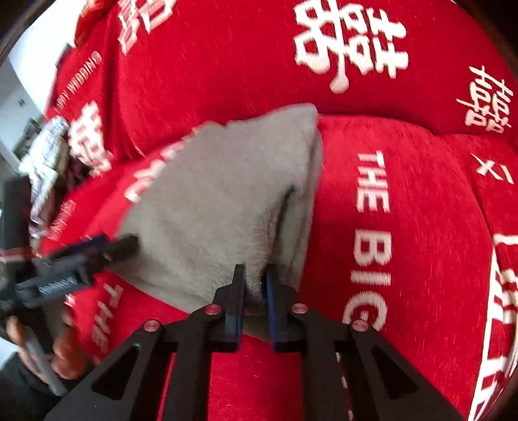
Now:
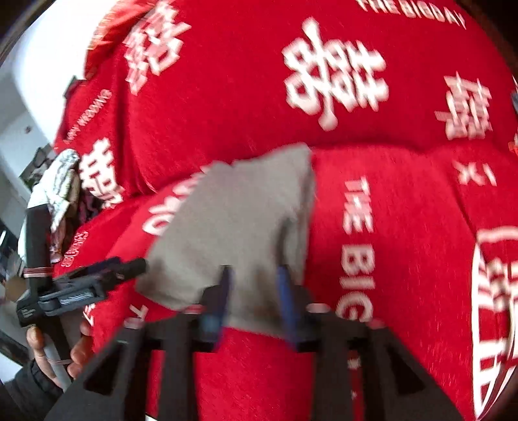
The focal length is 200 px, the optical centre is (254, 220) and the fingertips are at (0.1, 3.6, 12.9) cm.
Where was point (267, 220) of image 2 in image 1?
[262, 188]
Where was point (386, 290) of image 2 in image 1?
[402, 289]
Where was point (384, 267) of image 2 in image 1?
[401, 260]
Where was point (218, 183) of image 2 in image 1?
[208, 145]
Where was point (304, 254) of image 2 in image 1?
[308, 233]
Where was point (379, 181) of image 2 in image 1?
[397, 158]
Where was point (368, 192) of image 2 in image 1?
[384, 168]
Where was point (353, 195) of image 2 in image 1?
[367, 169]
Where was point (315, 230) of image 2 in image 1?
[322, 205]
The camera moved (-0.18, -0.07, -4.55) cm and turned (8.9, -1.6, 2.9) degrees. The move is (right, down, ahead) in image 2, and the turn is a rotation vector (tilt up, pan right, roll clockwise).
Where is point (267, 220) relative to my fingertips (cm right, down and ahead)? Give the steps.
Match in image 1: (262, 188)
Lens distortion: small
Corrected for the turn = (262, 188) rotated by (-8.9, 1.6, -2.9) degrees = (267, 219)
Parallax in y = 219 - 220 = -1 px, too small to triangulate
Depth ≈ 23.8 cm
Right of the camera = (x - centre x) * depth / focal length = (267 - 254) * 23.8 / 200 = 1.5 cm
Down from the camera = (y - centre y) * depth / focal length = (220 - 220) * 23.8 / 200 = 0.0 cm
From the fingertips = (right, down, depth) - fingertips = (1.5, 0.0, 23.8) - (0.1, 3.6, 12.9) = (1.4, -3.6, 10.9) cm
Would closing now pinch that exact spot? no
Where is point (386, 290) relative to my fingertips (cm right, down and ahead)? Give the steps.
Match in image 1: (402, 289)
Lens distortion: too large to triangulate
Depth ≈ 15.0 cm
Right of the camera ≈ 12.5 cm
Down from the camera ≈ 6.5 cm
From the fingertips = (right, down, depth) - fingertips = (12.5, 6.5, 15.0) - (0.1, 3.6, 12.9) = (12.4, 2.9, 2.1) cm
Would closing now pinch that exact spot? no
